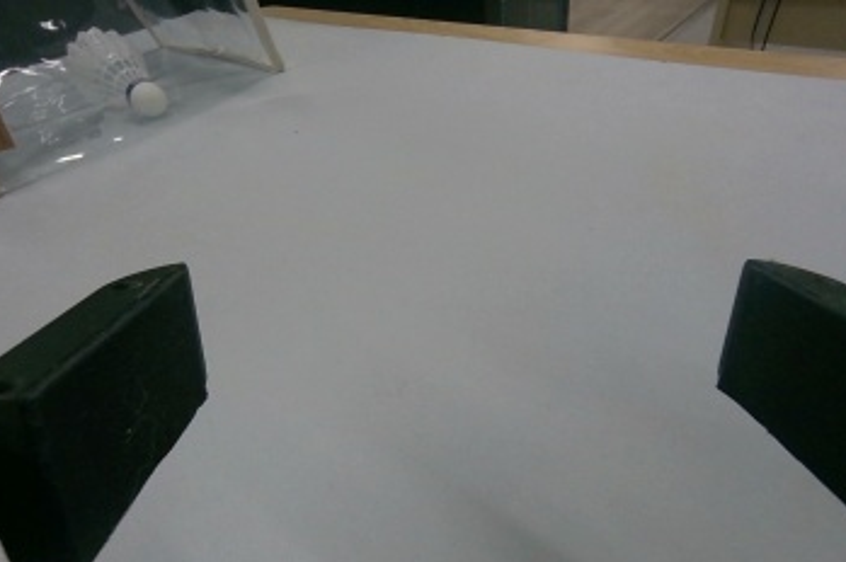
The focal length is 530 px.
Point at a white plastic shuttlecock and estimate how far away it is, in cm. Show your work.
Position in the image: (105, 66)
Endpoints: (97, 97), (140, 54)
Apparent size = √((140 - 97)² + (97 - 54)²) = 61 px
Actual size ≈ 4.9 cm
Depth = focal length · actual size / apparent size = 530 · 4.9 / 61 = 42.6 cm
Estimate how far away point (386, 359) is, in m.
0.20
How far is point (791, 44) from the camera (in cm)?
121.0
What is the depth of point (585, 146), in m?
0.31
